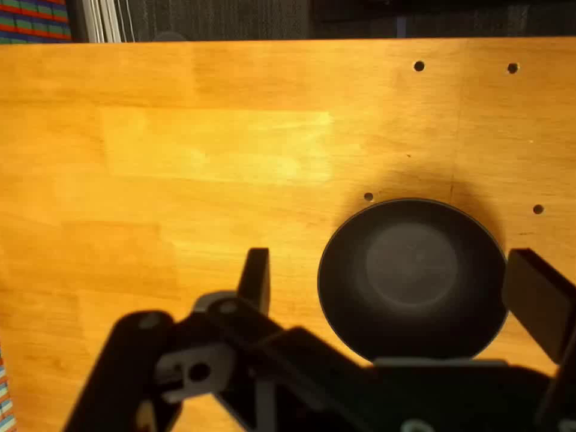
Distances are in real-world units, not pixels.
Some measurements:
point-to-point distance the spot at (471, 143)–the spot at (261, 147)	21.6 cm
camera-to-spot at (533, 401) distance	8.2 cm
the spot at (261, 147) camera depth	48.4 cm
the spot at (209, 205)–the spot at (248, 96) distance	13.6 cm
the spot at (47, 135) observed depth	56.2 cm
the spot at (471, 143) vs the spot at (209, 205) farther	The spot at (209, 205)
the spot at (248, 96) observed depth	47.3 cm
